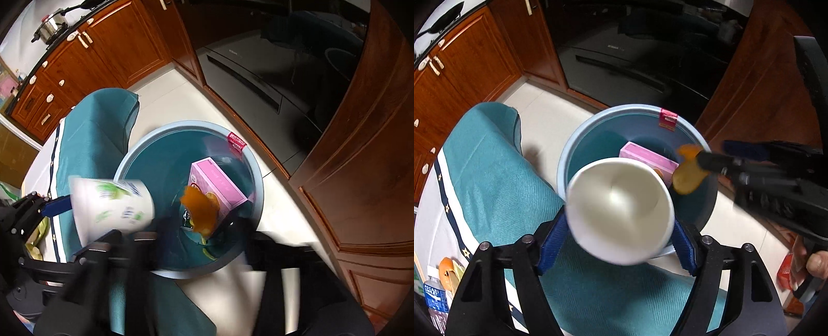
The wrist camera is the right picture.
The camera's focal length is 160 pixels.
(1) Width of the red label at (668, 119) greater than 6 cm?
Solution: No.
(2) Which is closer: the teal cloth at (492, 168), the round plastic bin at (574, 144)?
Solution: teal cloth
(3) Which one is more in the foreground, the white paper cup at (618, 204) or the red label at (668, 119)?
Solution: white paper cup
